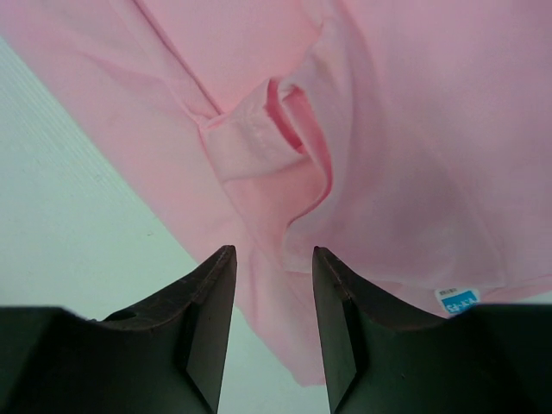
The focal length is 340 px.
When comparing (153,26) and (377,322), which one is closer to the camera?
(377,322)

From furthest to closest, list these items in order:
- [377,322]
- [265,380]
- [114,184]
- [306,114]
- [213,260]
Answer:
[265,380], [114,184], [306,114], [213,260], [377,322]

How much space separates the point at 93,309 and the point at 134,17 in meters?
0.239

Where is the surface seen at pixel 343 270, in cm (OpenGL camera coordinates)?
(2.3, -2.1, -10.9)

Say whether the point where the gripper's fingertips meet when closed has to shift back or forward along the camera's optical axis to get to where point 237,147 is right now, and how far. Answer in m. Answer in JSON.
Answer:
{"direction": "forward", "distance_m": 0.037}

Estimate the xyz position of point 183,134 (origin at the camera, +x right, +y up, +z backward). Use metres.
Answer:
(-0.055, 0.043, -0.209)

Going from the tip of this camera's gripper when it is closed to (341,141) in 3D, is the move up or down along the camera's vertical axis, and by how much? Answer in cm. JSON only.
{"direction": "up", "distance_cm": 5.3}

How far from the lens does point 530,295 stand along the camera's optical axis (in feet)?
0.687

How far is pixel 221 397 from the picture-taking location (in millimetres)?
309

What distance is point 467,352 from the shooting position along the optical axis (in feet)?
0.110

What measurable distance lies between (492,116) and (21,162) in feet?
1.009

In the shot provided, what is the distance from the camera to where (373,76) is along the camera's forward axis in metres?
0.176

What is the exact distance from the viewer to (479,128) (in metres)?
0.177

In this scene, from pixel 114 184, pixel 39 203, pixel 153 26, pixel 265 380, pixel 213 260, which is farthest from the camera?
pixel 265 380

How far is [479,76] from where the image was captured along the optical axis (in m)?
0.167

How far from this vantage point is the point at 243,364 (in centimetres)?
28.6

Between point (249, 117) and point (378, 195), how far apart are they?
0.089 m

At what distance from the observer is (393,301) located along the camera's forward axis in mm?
84

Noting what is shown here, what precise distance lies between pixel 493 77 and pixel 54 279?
1.142 ft

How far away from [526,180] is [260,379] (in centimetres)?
24.5

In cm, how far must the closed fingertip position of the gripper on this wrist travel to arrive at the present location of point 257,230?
8.0

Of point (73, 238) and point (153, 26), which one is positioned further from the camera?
point (73, 238)

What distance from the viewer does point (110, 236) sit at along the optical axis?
0.258 metres

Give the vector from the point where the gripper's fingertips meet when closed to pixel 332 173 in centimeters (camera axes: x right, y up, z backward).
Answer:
(3.0, 3.7, -2.4)

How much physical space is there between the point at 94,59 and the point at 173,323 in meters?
0.195

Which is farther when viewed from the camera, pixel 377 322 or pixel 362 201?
pixel 362 201

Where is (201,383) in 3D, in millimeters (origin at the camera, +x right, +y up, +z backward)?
(-17, -43, -82)
